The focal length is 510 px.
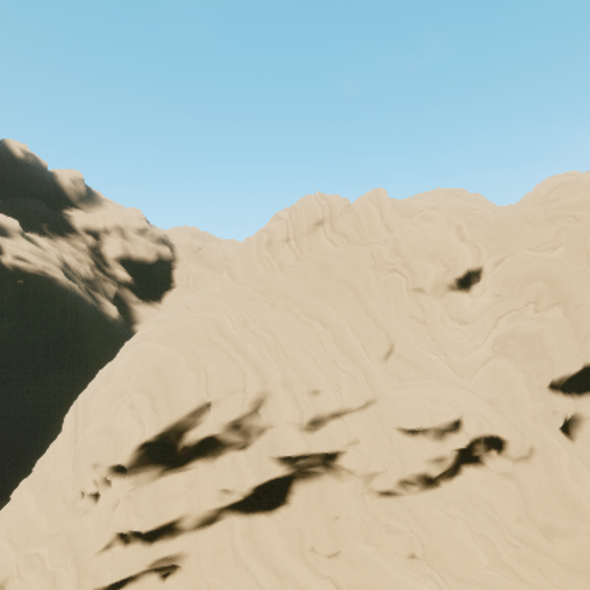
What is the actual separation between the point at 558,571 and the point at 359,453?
1066 centimetres

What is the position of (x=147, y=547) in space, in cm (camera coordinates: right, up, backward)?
(-826, -1426, -2825)

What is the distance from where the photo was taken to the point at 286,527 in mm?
27581

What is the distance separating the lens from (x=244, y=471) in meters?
27.9

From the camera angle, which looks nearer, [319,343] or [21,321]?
[319,343]

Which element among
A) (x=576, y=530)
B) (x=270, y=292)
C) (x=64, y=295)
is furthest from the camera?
(x=64, y=295)

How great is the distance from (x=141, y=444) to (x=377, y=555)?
1406cm

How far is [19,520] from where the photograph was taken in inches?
1395

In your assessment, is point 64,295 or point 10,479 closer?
point 10,479

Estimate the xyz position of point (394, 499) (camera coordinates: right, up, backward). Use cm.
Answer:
(542, -1116, -2713)

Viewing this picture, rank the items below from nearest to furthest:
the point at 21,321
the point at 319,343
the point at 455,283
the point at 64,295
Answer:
1. the point at 319,343
2. the point at 455,283
3. the point at 21,321
4. the point at 64,295

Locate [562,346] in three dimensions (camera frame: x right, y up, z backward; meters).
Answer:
(14.49, -2.87, -27.29)

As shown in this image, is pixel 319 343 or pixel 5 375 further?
pixel 5 375

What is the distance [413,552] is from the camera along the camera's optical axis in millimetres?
25103

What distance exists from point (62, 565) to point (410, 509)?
68.4 ft

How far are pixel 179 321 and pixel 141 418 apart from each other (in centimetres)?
726

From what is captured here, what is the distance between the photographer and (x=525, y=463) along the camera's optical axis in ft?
85.6

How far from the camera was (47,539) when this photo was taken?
32813 mm

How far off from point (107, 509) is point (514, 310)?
2668 cm

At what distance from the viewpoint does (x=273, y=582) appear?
85.2 ft

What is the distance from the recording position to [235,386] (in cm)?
2851

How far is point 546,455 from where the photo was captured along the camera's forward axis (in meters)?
25.7

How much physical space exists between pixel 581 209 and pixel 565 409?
14.0 m
